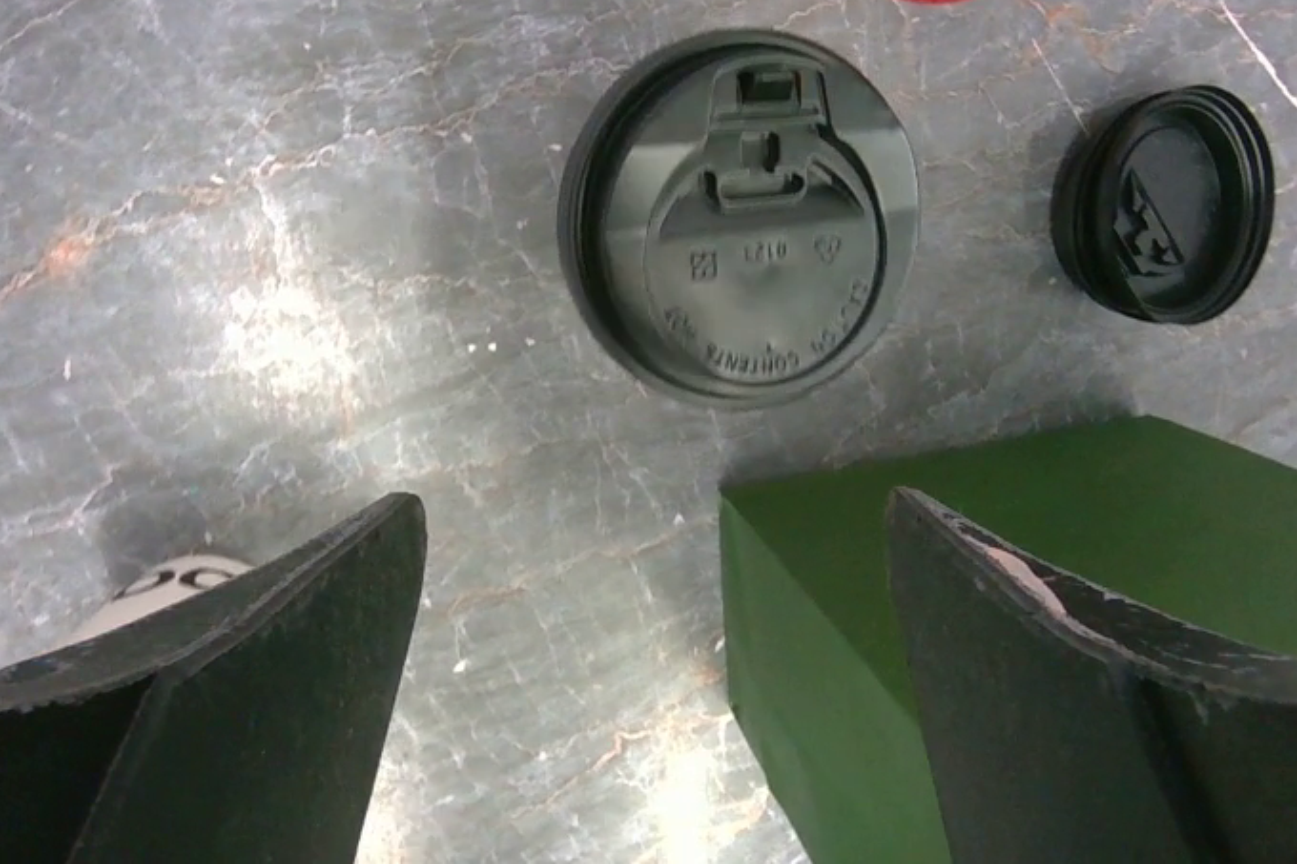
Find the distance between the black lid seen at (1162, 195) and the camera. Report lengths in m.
0.334
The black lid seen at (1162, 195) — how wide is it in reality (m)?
0.093
